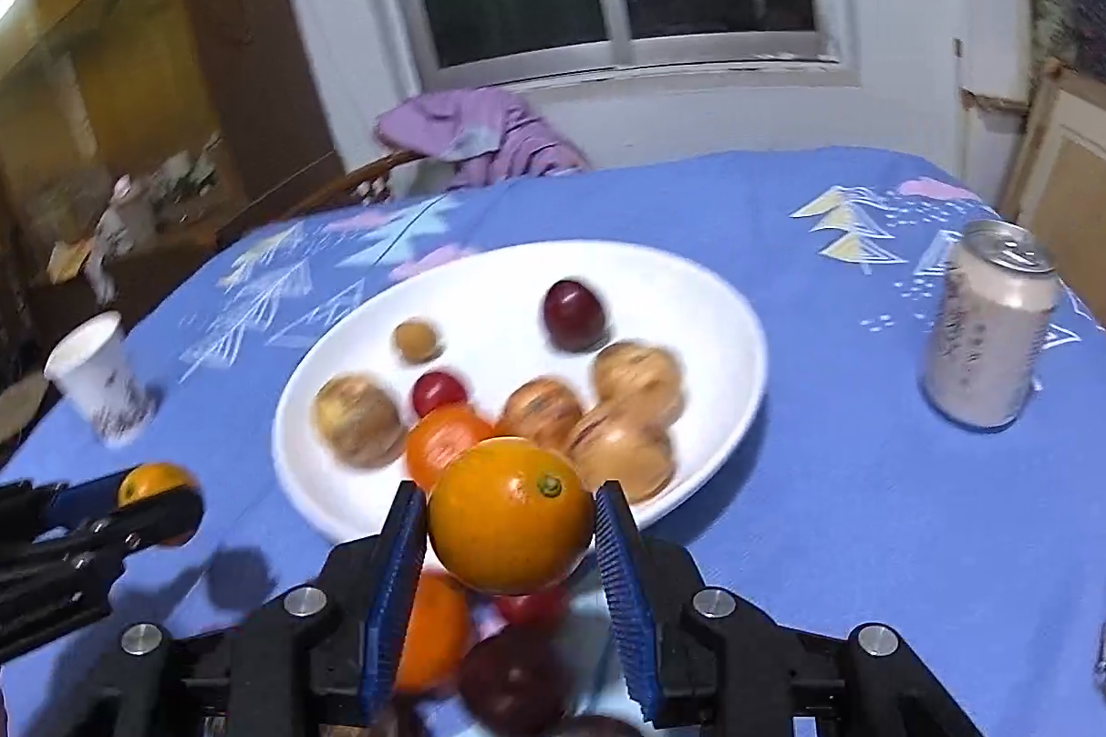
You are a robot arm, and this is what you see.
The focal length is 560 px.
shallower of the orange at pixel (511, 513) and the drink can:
the orange
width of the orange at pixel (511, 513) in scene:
0.037 m
